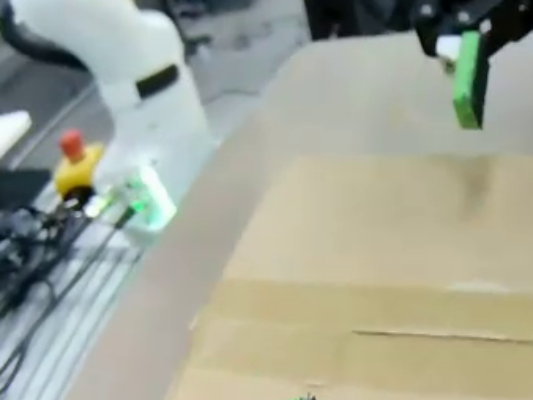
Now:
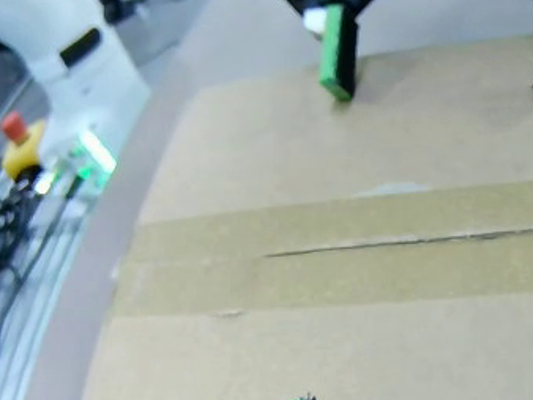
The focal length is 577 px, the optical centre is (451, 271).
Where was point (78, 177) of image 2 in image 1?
[130, 208]
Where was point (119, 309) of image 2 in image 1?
[199, 359]
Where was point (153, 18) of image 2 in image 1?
[214, 62]
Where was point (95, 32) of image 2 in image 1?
[174, 68]
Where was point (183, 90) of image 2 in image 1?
[256, 146]
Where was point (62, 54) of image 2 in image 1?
[138, 84]
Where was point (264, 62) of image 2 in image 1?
[339, 133]
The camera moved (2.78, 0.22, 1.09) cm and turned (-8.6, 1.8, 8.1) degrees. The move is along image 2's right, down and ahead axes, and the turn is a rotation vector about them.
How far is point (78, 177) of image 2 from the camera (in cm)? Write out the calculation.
Same point in image 1: (130, 208)
Lens distortion: too large to triangulate
Depth ≈ 58.0 cm
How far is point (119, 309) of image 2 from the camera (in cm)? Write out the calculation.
Same point in image 1: (199, 359)
Lens distortion: too large to triangulate
Depth ≈ 19.5 cm
